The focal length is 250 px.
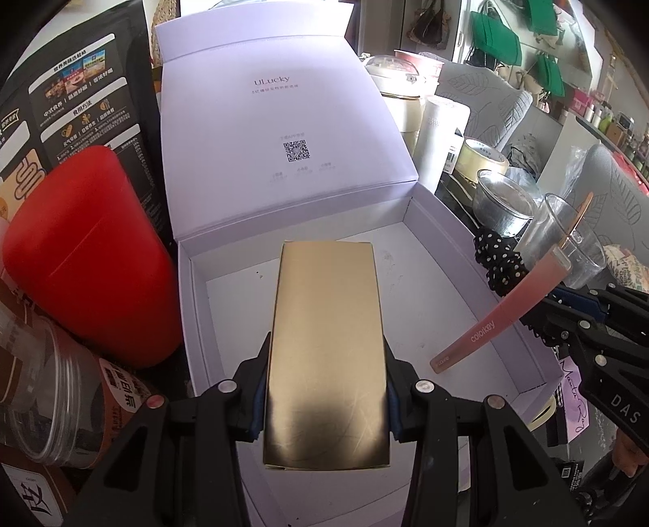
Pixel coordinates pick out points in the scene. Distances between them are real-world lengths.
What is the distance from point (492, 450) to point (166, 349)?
0.659 ft

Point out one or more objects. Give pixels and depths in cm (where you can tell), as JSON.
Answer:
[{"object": "pink colorkey box", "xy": [483, 328], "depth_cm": 11.1}, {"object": "black pouch", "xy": [81, 93]}, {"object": "open lilac gift box", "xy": [458, 227], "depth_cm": 18.9}, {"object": "gold rectangular box", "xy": [327, 349], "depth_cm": 9.1}, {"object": "red canister", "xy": [85, 251]}]

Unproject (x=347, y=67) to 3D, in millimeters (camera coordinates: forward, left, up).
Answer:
(203, -26, 228)

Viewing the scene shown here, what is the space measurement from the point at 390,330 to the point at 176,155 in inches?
8.89

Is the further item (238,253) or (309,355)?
(238,253)

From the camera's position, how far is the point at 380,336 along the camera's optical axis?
0.309ft

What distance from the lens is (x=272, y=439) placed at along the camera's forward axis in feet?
0.24

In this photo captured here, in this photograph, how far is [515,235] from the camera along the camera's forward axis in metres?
0.26

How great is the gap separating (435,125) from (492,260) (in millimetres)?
168

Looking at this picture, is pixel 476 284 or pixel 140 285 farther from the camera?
pixel 476 284

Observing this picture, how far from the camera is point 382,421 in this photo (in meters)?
0.08

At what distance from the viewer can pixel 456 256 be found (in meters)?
0.20

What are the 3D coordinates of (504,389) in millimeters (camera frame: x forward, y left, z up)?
(155, -156, -99)

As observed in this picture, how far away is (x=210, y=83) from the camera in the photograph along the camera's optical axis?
16.9 centimetres

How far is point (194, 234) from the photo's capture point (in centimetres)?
16.7

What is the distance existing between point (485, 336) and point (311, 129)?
0.665 ft

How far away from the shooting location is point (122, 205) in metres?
0.10

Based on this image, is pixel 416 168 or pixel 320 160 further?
pixel 416 168
